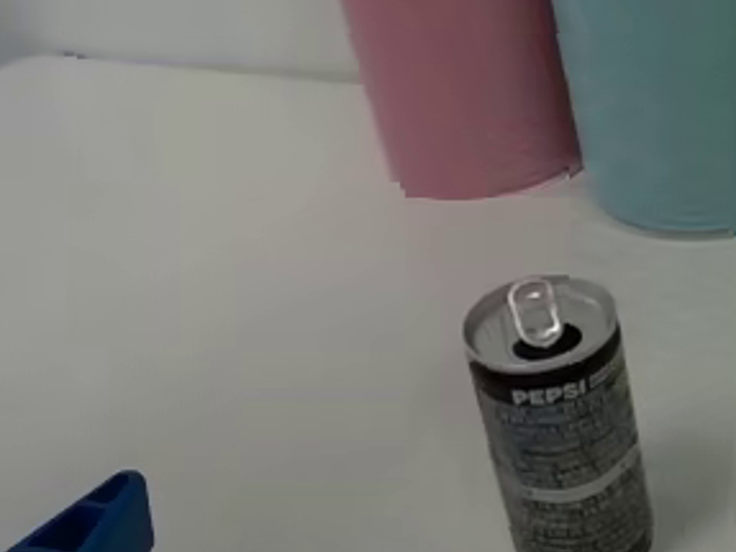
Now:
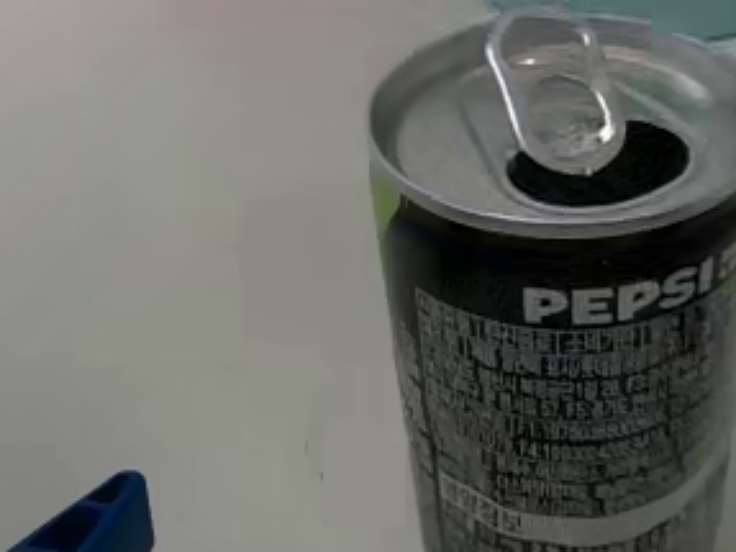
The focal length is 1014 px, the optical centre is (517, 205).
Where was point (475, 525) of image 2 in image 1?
[516, 495]
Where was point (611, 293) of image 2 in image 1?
[543, 392]
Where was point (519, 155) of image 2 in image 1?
[519, 340]
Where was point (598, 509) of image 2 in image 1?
[560, 485]
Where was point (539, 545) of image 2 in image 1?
[541, 503]
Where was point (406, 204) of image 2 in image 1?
[473, 360]
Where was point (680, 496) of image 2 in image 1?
[601, 482]
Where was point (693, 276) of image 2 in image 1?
[578, 385]
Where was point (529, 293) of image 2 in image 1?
[514, 392]
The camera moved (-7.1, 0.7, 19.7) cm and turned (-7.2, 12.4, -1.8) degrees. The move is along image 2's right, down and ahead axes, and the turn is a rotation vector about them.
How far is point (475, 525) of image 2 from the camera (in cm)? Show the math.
Match in image 1: (516, 495)
Lens distortion: small
Without the rotation = (516, 495) rotated by (7.2, -12.4, 1.8) degrees = (289, 363)
Shift in x = 289 − 475 = -186 px
Pixels from centre = 289 − 517 = -228 px
Depth = (focal length × move right − pixels from centre × move ahead) / shift = (1014 × (-7.1) − (-228) × 19.7) / (-186) = (-7199.4 − (-4491.6)) / (-186) = -2707.8 / (-186) = 14.6 cm
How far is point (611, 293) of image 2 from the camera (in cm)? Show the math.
Match in image 1: (543, 392)
Lens distortion: small
Without the rotation = (543, 392) rotated by (7.2, -12.4, 1.8) degrees = (318, 262)
Shift in x = 318 − 611 = -293 px
Pixels from centre = 318 − 517 = -199 px
Depth = (focal length × move right − pixels from centre × move ahead) / shift = (1014 × (-7.1) − (-199) × 19.7) / (-293) = (-7199.4 − (-3920.3)) / (-293) = -3279.1 / (-293) = 11.2 cm
